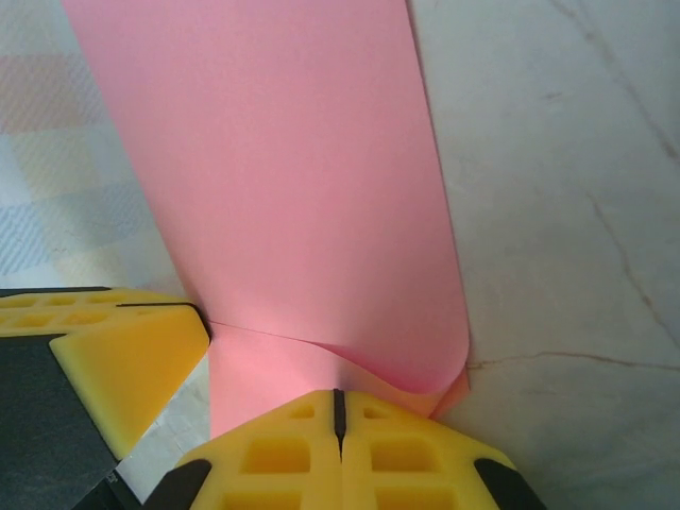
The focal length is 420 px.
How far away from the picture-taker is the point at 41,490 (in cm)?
9.9

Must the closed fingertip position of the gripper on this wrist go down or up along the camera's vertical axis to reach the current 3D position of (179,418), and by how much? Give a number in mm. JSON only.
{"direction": "down", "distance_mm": 37}

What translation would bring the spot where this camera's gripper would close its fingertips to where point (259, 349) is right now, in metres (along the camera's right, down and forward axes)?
(-0.022, -0.010, 0.019)

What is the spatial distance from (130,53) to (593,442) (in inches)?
5.04

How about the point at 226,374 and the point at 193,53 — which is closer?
the point at 193,53

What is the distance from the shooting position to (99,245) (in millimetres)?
179

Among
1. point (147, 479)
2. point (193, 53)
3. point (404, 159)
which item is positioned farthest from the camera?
point (147, 479)

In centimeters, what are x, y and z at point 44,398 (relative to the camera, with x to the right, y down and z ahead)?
(-6.7, 3.3, 9.6)

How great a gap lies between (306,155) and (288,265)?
25 millimetres

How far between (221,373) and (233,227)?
0.058 m

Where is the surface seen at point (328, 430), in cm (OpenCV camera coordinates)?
(-0.1, 3.0, 7.1)

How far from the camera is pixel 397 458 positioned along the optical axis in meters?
0.070

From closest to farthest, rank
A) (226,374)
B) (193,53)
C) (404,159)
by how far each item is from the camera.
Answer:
(404,159) < (193,53) < (226,374)

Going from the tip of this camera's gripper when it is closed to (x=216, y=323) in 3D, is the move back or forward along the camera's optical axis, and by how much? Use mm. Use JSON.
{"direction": "forward", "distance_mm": 33}

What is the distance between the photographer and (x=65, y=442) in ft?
0.323

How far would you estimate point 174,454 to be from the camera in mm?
213

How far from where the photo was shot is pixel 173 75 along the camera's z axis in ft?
0.316

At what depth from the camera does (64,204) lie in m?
0.194

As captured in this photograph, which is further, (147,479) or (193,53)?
(147,479)

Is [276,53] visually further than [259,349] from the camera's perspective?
No

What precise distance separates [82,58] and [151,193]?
4.7 centimetres

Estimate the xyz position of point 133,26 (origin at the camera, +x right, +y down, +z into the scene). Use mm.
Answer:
(-49, -56, 101)

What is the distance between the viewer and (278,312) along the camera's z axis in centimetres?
9.9

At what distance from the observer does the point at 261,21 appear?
0.072 meters

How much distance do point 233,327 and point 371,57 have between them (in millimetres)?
84

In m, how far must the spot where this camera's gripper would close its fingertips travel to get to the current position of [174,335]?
0.055

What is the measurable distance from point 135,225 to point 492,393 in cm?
12.6
